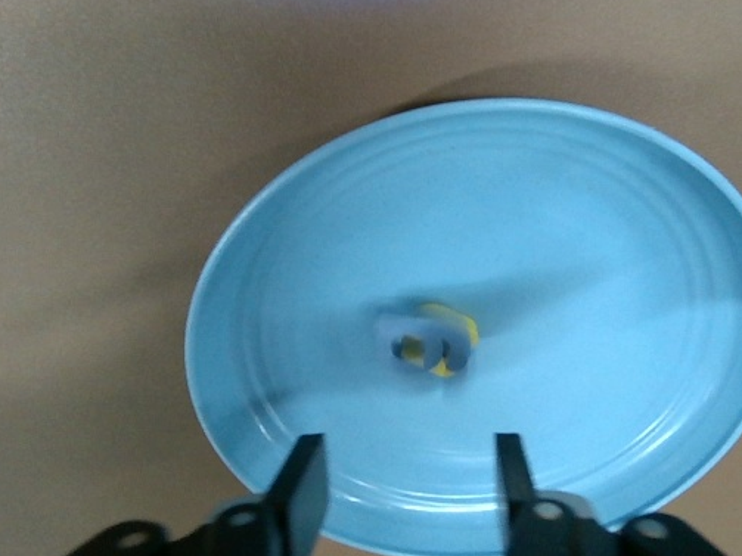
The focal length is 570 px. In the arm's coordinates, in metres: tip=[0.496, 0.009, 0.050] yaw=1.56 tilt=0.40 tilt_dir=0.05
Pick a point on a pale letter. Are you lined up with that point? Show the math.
Pale letter: at (410, 339)
Going straight down, the gripper lands at: (411, 357)
Error right in the picture ≈ 0.000 m
Error up in the picture ≈ 0.006 m
Picture right, in the arm's axes = (cos(yaw), sin(yaw)) = (cos(1.56), sin(1.56)) = (0.011, 1.000)
Picture up, in the arm's axes = (-sin(yaw), cos(yaw)) = (-1.000, 0.011)
Move = error right × picture right + error up × picture up = 0.000 × (0.011, 1.000) + 0.006 × (-1.000, 0.011) = (-0.006, 0.000) m
New position = tip + move = (0.496, 0.009) + (-0.006, 0.000) = (0.490, 0.009) m
Distance to move = √((-0.006)² + 0.000²) = 0.006 m
Lined up (within 0.02 m)? 0.006 < 0.02, so yes
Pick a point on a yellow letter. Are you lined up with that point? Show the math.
Yellow letter: at (447, 332)
Going straight down, the gripper lands at: (411, 357)
Error right in the picture ≈ 0.013 m
Error up in the picture ≈ 0.011 m
Picture right, in the arm's axes = (cos(yaw), sin(yaw)) = (cos(1.56), sin(1.56)) = (0.011, 1.000)
Picture up, in the arm's axes = (-sin(yaw), cos(yaw)) = (-1.000, 0.011)
Move = error right × picture right + error up × picture up = 0.013 × (0.011, 1.000) + 0.011 × (-1.000, 0.011) = (-0.011, 0.013) m
New position = tip + move = (0.496, 0.009) + (-0.011, 0.013) = (0.485, 0.022) m
Distance to move = √((-0.011)² + 0.013²) = 0.017 m
Lined up (within 0.02 m)? 0.017 < 0.02, so yes
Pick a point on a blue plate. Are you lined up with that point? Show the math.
Blue plate: at (636, 264)
Going straight down, the gripper lands at: (411, 357)
Error right in the picture ≈ 0.077 m
Error up in the picture ≈ 0.033 m
Picture right, in the arm's axes = (cos(yaw), sin(yaw)) = (cos(1.56), sin(1.56)) = (0.011, 1.000)
Picture up, in the arm's axes = (-sin(yaw), cos(yaw)) = (-1.000, 0.011)
Move = error right × picture right + error up × picture up = 0.077 × (0.011, 1.000) + 0.033 × (-1.000, 0.011) = (-0.032, 0.077) m
New position = tip + move = (0.496, 0.009) + (-0.032, 0.077) = (0.464, 0.086) m
Distance to move = √((-0.032)² + 0.077²) = 0.083 m
Lined up (within 0.02 m)? 0.083 ≥ 0.02, so no
